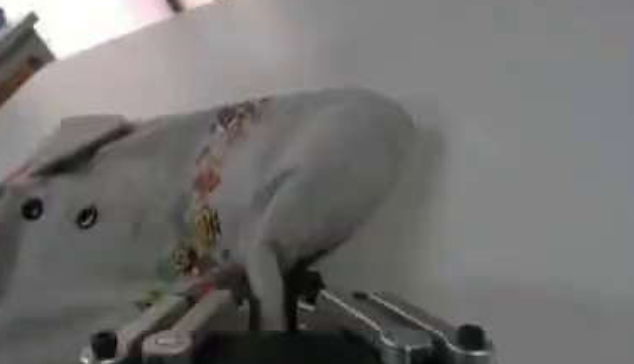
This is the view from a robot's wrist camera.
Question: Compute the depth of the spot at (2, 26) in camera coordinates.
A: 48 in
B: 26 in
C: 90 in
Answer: A: 48 in

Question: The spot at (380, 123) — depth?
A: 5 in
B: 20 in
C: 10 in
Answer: C: 10 in

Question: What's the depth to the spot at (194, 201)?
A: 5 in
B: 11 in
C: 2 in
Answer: B: 11 in

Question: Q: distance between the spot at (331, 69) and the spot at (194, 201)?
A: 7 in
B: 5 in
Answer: B: 5 in

